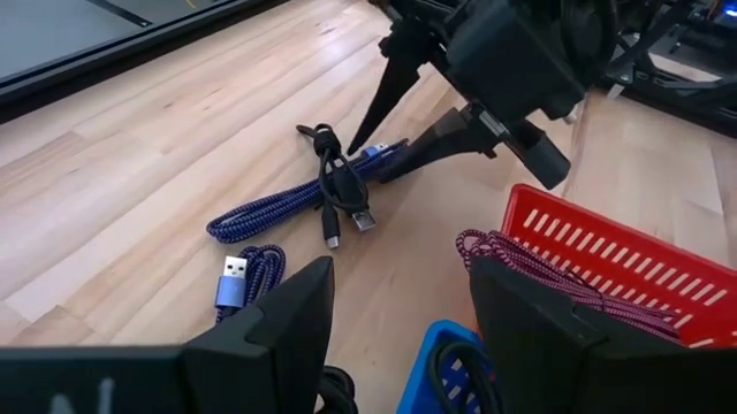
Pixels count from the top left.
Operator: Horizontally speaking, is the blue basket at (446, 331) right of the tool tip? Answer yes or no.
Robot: Yes.
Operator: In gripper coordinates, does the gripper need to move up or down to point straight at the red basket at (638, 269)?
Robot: Down.
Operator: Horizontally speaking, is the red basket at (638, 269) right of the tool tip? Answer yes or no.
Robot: Yes.
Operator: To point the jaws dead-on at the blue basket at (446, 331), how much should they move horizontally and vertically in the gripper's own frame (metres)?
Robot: Right 0.021 m, then down 0.046 m.
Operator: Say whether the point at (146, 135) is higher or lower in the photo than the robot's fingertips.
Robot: Higher.
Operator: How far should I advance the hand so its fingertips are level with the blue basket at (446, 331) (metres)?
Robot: 0.033 m.
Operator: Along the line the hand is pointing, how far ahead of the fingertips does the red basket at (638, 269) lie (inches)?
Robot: 3.9 in.
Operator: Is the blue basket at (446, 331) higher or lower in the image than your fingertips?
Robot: Lower.
